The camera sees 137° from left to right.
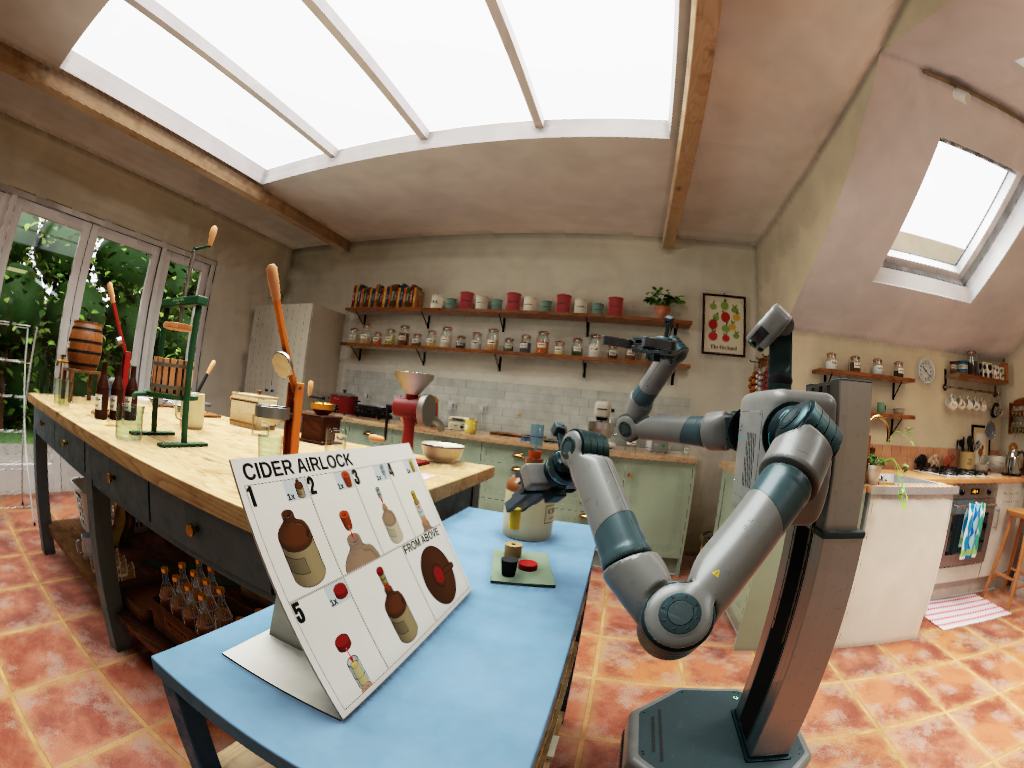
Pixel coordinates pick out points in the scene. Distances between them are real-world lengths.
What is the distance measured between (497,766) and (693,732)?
996 mm

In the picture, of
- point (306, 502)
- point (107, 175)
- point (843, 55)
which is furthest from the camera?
point (107, 175)

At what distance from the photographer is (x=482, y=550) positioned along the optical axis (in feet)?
3.20

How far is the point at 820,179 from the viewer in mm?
1871

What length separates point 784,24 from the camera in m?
1.06

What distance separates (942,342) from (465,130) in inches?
157.69

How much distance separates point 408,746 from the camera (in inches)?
12.21

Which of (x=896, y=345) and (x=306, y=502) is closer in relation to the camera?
(x=306, y=502)

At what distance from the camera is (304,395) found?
382.4cm

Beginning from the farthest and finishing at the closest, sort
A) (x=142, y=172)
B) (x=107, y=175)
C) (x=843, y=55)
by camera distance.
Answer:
(x=142, y=172), (x=107, y=175), (x=843, y=55)

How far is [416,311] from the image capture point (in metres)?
3.93

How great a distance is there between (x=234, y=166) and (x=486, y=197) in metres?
2.13

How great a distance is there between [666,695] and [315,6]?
3.12 m

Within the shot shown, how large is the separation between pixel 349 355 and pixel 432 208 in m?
1.79

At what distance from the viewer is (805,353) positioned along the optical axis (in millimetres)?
2623

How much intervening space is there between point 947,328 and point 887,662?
2479 millimetres

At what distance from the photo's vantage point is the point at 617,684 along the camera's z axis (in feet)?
4.85

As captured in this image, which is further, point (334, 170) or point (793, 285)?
point (334, 170)

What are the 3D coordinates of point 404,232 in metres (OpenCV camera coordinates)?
(-1.098, -1.548, 4.096)

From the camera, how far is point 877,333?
2388 millimetres

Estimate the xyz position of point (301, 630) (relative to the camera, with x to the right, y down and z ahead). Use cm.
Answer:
(-21.6, 25.3, 35.2)

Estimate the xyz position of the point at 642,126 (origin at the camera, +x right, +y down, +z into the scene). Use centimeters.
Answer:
(78.7, -155.3, 217.8)
